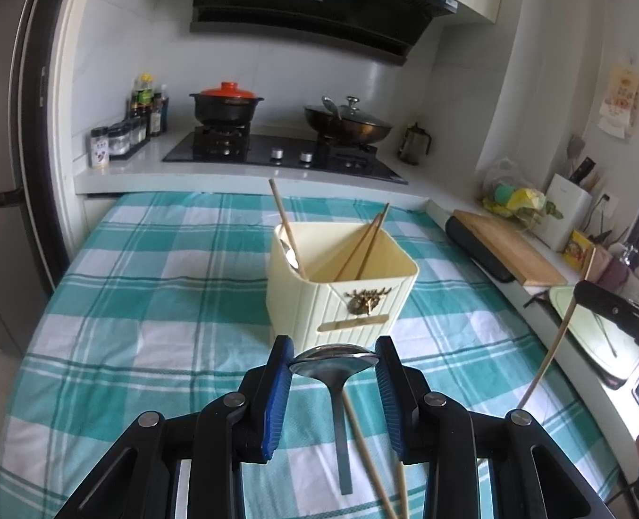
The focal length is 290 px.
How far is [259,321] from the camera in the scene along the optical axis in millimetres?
386

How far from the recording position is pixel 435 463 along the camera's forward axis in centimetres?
5.0

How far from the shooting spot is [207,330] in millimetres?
353

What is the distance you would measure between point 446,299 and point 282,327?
1.072 feet

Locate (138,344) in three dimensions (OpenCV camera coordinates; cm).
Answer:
(-22.8, 10.4, 30.5)

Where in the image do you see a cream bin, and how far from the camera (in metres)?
[342,288], 0.294 metres

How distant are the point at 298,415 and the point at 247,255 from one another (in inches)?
11.82

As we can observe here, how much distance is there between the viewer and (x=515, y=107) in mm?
770

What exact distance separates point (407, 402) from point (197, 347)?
1.040 feet

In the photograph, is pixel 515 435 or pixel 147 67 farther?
pixel 147 67

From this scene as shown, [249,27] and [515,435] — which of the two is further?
[249,27]

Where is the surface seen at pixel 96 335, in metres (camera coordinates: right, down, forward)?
(-0.297, 0.096, 0.292)

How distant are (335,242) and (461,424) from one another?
0.36 metres

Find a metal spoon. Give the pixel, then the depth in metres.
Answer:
[335, 368], 0.102 metres

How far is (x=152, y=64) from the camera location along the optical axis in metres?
0.84

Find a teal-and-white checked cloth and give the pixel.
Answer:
(155,316)

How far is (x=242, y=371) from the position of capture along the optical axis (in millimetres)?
316

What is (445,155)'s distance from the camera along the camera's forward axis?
1.05m

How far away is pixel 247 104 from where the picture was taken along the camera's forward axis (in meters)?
0.80

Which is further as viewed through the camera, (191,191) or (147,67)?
(147,67)
